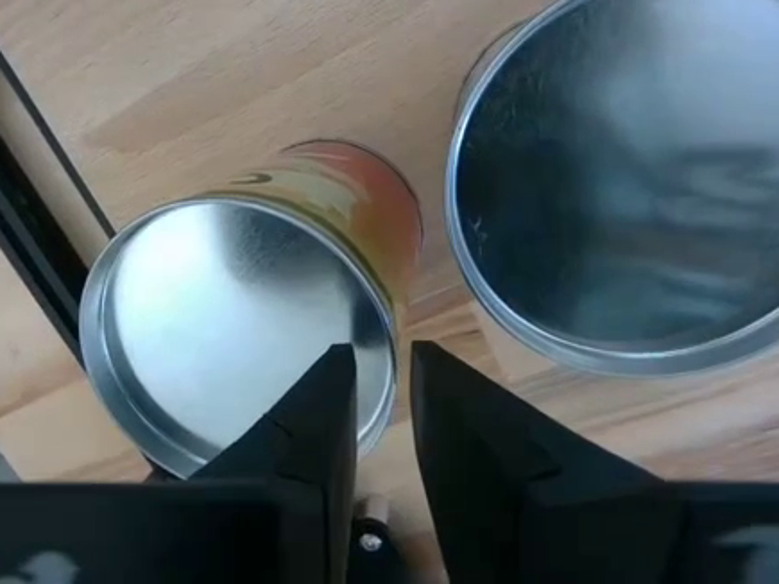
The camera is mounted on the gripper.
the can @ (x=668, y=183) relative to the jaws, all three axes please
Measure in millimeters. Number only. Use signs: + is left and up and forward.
[-45, 36, -4]
